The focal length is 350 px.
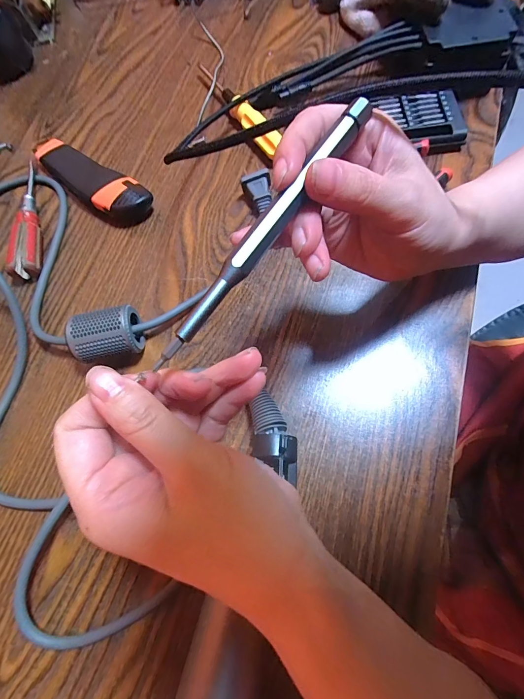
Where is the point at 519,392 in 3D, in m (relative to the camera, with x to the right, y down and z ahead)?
(0.283, 0.047, 0.381)

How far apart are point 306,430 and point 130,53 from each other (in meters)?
0.469

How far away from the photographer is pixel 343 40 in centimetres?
39.1

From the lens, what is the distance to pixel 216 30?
405mm

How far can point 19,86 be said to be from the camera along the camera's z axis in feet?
1.305

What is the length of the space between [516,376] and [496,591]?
0.218m

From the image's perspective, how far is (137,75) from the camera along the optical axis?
0.391 metres

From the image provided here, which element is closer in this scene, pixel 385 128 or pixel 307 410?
pixel 385 128

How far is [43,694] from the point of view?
0.210 metres

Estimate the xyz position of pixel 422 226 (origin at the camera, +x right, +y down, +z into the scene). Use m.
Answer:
(0.075, -0.058, 0.162)

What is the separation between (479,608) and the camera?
34.1cm

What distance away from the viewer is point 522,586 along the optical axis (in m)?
0.324

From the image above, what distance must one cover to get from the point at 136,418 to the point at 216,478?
3.5 cm

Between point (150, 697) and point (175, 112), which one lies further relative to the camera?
point (175, 112)

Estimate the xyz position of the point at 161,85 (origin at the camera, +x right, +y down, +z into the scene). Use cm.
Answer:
(-11.2, -29.4, 38.5)

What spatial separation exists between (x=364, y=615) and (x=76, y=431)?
0.143m

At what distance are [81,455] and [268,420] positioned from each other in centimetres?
13.3

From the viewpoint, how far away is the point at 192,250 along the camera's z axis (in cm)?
31.2

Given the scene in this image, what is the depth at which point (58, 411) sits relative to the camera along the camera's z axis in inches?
10.59

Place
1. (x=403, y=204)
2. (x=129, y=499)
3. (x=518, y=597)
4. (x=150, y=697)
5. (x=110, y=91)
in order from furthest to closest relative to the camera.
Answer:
(x=110, y=91) > (x=518, y=597) > (x=150, y=697) > (x=403, y=204) > (x=129, y=499)

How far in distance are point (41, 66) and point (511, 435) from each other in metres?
0.673

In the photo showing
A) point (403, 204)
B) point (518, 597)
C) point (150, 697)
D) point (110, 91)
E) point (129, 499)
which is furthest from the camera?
point (110, 91)

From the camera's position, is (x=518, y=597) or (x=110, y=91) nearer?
(x=518, y=597)
